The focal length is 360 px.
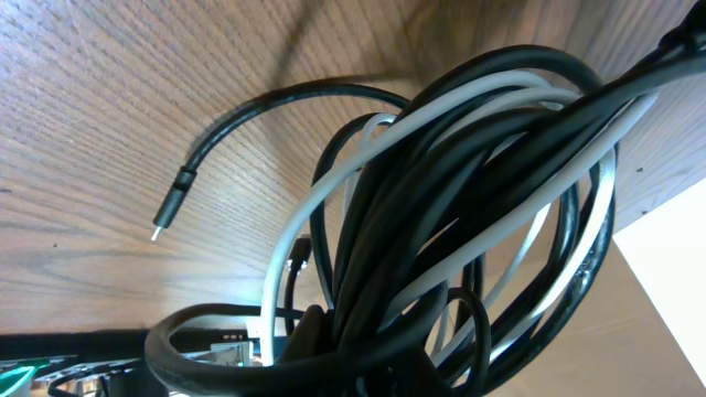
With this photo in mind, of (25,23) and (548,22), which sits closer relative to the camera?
(25,23)

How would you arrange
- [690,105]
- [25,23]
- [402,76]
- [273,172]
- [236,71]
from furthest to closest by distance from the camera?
[690,105], [273,172], [402,76], [236,71], [25,23]

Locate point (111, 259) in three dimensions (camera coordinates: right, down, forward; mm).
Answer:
(-151, 38, 220)

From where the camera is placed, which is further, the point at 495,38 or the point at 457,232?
the point at 495,38

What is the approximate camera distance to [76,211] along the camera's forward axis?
162 mm

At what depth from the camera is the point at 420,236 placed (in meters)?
0.080

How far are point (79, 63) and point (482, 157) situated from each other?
0.362ft

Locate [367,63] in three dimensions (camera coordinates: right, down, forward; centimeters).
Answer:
(0.4, -4.8, 12.8)

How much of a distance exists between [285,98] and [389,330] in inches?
3.56

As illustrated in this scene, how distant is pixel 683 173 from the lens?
1.449 feet

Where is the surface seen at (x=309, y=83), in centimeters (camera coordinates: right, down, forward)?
(-1.7, -4.2, 12.9)

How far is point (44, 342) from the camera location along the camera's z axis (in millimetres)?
326

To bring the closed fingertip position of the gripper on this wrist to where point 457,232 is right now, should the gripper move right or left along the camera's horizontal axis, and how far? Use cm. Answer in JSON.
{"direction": "right", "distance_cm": 2.5}

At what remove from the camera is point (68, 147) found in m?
0.126

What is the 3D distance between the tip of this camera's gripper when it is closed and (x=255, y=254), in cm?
20.2

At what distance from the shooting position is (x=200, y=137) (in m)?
0.140

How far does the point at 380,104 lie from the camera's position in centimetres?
15.1

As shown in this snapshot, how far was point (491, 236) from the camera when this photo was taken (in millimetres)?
83

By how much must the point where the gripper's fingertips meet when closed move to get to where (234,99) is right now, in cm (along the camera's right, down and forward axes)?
(-4.2, -6.9, 3.2)

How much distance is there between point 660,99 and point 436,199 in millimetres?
232

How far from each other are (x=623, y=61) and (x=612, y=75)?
10 mm

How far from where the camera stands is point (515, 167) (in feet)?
0.268

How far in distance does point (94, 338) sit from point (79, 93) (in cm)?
36.4

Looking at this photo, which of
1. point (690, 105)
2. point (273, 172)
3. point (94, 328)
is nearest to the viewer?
point (273, 172)

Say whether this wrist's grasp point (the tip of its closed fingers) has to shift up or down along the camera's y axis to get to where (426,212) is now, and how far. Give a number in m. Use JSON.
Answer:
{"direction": "up", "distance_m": 0.031}

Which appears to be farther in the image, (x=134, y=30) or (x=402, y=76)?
(x=402, y=76)

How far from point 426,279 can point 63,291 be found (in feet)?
0.908
